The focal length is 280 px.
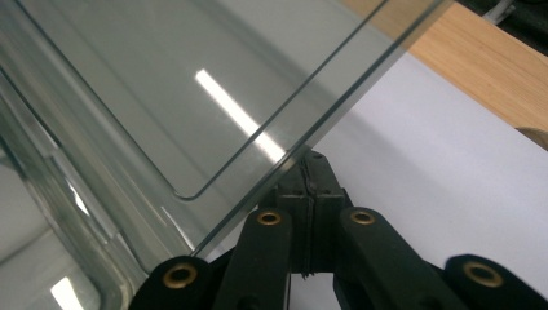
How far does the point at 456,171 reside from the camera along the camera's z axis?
12.6cm

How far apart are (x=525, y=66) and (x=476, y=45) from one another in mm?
33

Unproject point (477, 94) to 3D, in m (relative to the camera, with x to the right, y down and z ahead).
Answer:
(0.125, -0.037, 0.171)

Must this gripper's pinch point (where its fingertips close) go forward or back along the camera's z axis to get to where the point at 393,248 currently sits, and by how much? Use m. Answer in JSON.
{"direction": "back", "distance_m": 0.053}

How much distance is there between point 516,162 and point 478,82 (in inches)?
2.76

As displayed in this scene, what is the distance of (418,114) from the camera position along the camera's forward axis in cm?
13.8

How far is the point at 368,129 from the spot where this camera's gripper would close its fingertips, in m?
0.045

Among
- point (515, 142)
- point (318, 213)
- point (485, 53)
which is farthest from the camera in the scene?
point (485, 53)

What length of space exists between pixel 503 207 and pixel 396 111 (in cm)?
6.1

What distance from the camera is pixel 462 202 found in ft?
0.392

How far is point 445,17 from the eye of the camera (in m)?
0.201

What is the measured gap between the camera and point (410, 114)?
13.7 cm

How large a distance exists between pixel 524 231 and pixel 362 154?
0.237 feet

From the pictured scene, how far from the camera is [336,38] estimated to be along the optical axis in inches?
6.19

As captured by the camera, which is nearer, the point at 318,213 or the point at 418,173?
the point at 318,213

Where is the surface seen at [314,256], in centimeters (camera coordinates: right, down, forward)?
(1.2, 2.9, 7.9)

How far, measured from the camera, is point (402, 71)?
148 millimetres

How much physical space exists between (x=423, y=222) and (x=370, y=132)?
0.045m

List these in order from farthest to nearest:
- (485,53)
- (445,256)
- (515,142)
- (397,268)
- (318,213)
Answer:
(485,53) > (515,142) > (445,256) > (318,213) > (397,268)

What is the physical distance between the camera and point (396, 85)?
0.144 meters

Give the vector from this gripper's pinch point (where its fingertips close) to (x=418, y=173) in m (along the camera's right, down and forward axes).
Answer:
(0.055, 0.002, 0.012)

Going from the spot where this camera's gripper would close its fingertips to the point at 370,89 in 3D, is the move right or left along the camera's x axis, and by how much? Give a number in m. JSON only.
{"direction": "right", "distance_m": 0.039}

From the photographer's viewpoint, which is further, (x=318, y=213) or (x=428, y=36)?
(x=428, y=36)

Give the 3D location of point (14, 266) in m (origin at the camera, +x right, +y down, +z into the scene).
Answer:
(-0.075, 0.032, 0.081)

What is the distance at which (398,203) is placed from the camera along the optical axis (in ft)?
0.386

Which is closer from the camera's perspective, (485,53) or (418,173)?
(418,173)
